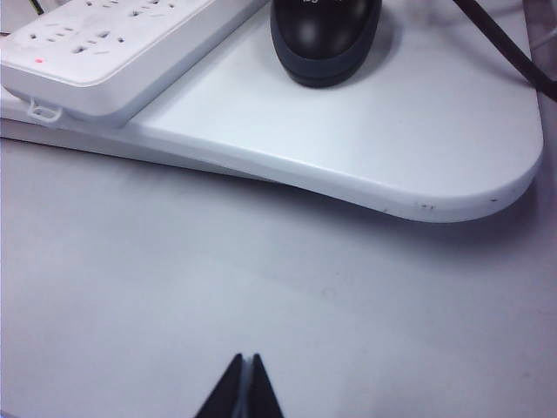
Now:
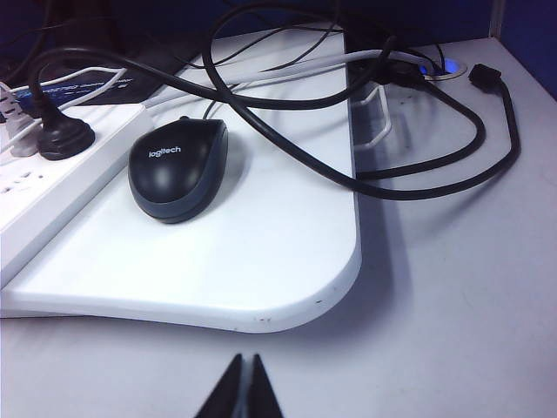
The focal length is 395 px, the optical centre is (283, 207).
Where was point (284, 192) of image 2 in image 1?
[446, 75]
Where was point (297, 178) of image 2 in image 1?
[461, 62]
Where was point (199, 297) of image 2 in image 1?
[351, 168]
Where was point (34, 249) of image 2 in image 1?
[162, 85]
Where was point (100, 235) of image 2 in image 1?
[230, 85]
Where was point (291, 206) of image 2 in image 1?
[456, 92]
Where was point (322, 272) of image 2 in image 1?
[500, 169]
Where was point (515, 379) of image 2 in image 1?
out of view
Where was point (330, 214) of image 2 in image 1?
[506, 109]
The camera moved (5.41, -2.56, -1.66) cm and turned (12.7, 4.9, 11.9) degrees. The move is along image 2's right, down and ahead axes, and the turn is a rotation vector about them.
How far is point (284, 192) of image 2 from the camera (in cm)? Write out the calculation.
Match in image 1: (446, 75)
Lens distortion: small
Without the rotation = (446, 75) rotated by (-12.7, -4.9, -11.9) degrees = (381, 144)
Shift in x = 381 − 284 = 97 px
Pixels from centre = 381 − 283 = 98 px
Depth = (focal length × move right − pixels from centre × move ahead) / shift = (395 × 5.41 − 98 × (-1.66)) / 97 = (2136.95 − (-162.68)) / 97 = 2299.63 / 97 = 23.7 cm
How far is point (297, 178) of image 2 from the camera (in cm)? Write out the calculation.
Match in image 1: (461, 62)
Lens distortion: small
Without the rotation = (461, 62) rotated by (-12.7, -4.9, -11.9) degrees = (391, 131)
Shift in x = 391 − 297 = 94 px
Pixels from centre = 391 − 283 = 108 px
Depth = (focal length × move right − pixels from centre × move ahead) / shift = (395 × 5.41 − 108 × (-1.66)) / 94 = (2136.95 − (-179.28)) / 94 = 2316.23 / 94 = 24.6 cm
